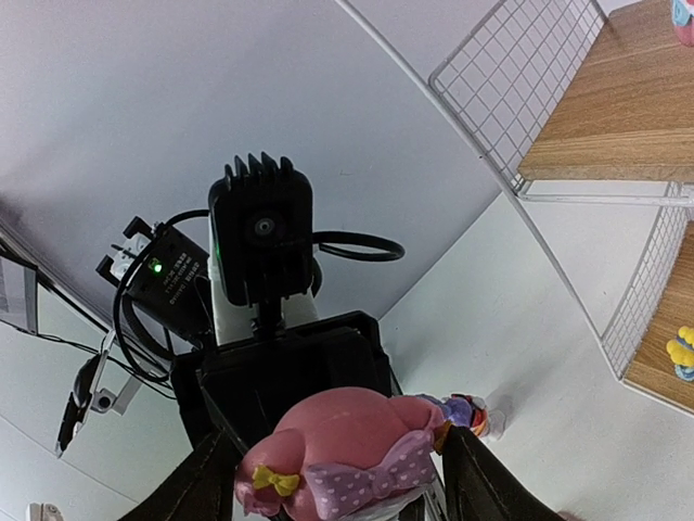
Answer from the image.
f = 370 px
**If I crop a thin strip at a time from the right side, which of the pink toy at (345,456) or the bottom tier stays in the picture longer?**
The pink toy.

**If the image were rotated 90 degrees counterclockwise, would the pink toy be above or below the bottom tier?**
Below.

**Someone ordered these by distance from the lens, farthest first: the bottom tier, then the pink toy. Is that correct or wrong?**
Correct.

